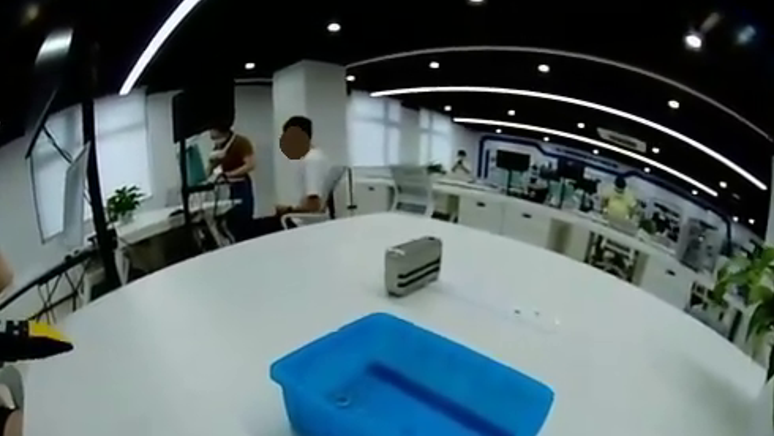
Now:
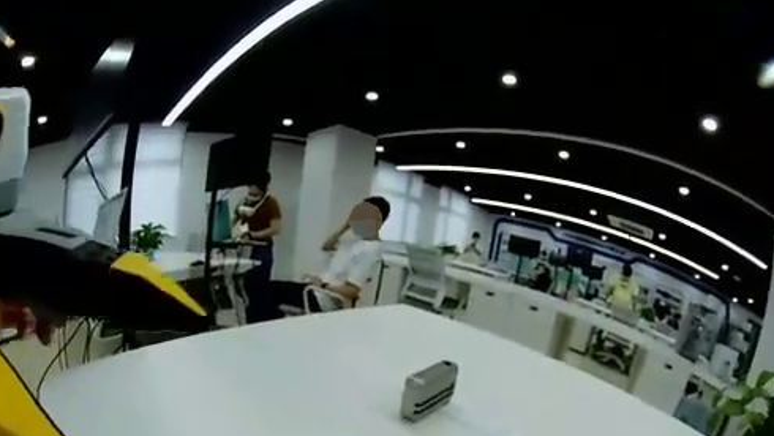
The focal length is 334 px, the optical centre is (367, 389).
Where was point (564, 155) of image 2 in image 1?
[545, 69]
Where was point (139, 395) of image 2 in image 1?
[122, 320]
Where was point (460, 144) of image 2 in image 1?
[434, 64]
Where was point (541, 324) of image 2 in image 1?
[535, 230]
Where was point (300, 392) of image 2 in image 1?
[281, 285]
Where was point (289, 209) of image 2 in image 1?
[263, 146]
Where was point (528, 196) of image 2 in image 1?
[512, 112]
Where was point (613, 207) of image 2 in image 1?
[602, 121]
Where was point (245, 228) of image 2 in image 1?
[219, 170]
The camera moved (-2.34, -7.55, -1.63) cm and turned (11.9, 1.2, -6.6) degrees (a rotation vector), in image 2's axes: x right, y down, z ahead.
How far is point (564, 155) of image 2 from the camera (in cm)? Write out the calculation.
Same point in image 1: (545, 69)
Lens distortion: too large to triangulate
Depth ≈ 258.4 cm
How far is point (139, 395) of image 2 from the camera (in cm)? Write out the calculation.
Same point in image 1: (122, 320)
Lens distortion: too large to triangulate
Depth ≈ 44.2 cm
